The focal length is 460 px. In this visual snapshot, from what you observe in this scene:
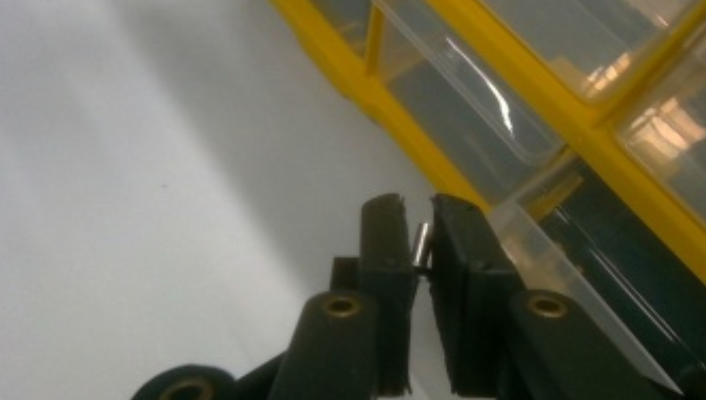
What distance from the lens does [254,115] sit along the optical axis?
11.49 inches

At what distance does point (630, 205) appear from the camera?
15.8cm

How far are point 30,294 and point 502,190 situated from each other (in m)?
0.24

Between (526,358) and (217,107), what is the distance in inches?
10.50

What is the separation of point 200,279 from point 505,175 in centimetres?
16.5

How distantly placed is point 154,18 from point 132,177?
123 mm

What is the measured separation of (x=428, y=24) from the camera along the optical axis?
0.20m

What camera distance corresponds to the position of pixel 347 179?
0.28 m

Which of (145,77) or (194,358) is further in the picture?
(145,77)

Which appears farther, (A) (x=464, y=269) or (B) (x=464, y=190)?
(B) (x=464, y=190)

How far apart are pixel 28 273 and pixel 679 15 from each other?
0.29 meters

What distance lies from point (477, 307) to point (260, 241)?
7.68 inches

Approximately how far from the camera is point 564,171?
0.17 m

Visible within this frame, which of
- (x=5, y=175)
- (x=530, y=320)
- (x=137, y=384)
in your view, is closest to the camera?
(x=530, y=320)

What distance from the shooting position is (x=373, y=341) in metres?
0.06

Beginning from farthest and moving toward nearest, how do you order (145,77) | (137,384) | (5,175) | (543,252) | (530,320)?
1. (145,77)
2. (5,175)
3. (137,384)
4. (543,252)
5. (530,320)

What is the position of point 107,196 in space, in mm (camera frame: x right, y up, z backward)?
(-136, 2, -261)

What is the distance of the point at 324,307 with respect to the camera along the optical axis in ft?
0.23

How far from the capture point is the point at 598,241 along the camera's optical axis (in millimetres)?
242

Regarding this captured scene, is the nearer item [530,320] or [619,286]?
[530,320]

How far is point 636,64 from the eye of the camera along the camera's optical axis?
0.457 ft

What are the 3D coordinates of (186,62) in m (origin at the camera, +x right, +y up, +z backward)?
(-0.108, 0.089, -0.305)

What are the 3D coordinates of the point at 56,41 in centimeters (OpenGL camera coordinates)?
(-19.1, 10.2, -30.4)
